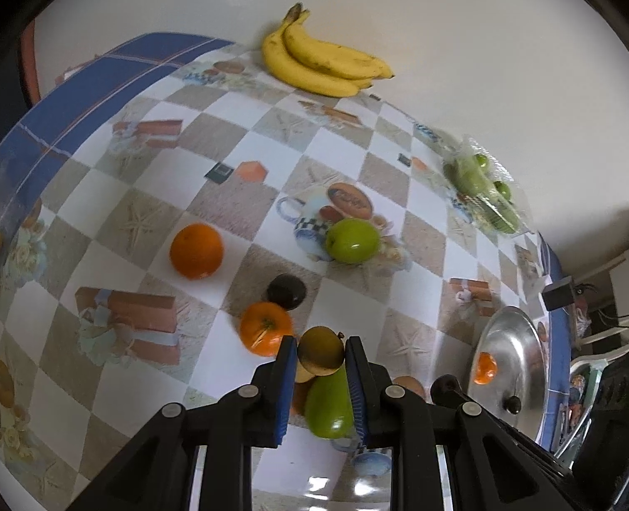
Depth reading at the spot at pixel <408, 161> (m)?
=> 0.325 m
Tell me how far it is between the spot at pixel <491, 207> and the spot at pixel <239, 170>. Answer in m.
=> 0.366 m
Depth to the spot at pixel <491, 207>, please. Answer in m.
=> 0.331 m
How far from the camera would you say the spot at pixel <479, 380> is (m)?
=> 0.204 m
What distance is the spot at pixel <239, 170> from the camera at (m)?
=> 0.227 m
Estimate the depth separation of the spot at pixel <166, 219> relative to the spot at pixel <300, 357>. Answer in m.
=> 0.069 m
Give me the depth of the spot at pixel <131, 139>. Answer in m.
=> 0.201 m
